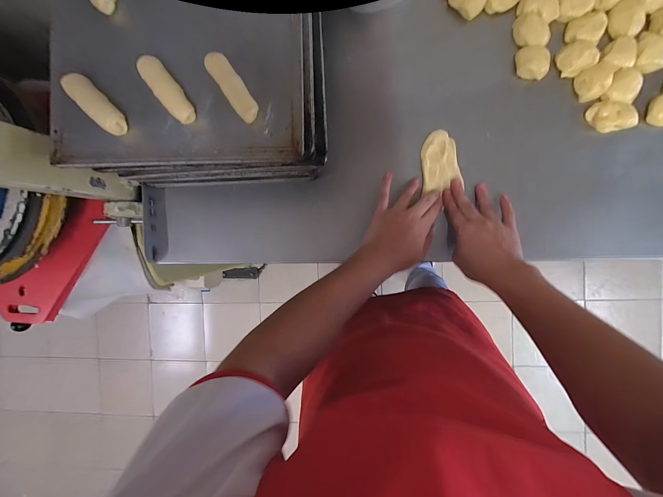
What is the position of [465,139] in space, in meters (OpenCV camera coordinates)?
(0.232, -0.189, 0.484)

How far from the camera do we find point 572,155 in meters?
0.477

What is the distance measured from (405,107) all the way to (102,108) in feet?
1.481

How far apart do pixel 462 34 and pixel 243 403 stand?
0.625 metres

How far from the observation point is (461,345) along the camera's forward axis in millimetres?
374

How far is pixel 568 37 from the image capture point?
0.449 m

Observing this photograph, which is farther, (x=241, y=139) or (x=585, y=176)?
(x=585, y=176)

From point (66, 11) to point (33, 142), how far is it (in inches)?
7.33

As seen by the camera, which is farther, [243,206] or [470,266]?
[243,206]

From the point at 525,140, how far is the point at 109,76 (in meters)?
0.632

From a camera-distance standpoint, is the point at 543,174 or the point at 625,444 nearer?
the point at 625,444

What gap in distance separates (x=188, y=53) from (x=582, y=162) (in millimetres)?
635

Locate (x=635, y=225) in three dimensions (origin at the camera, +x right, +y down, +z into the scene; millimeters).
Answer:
(531, -40, 489)

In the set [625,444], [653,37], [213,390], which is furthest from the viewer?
[653,37]

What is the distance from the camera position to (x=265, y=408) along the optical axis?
23.2cm

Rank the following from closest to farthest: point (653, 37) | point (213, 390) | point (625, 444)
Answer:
point (213, 390) < point (625, 444) < point (653, 37)

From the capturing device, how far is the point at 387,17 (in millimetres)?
502

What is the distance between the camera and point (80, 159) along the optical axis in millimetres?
366

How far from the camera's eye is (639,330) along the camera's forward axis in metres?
1.218

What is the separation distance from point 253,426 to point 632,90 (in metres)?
0.685

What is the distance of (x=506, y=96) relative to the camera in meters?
0.466

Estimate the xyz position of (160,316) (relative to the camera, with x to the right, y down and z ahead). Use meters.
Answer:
(-0.896, 0.358, 1.467)

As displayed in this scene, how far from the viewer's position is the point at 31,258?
520 mm
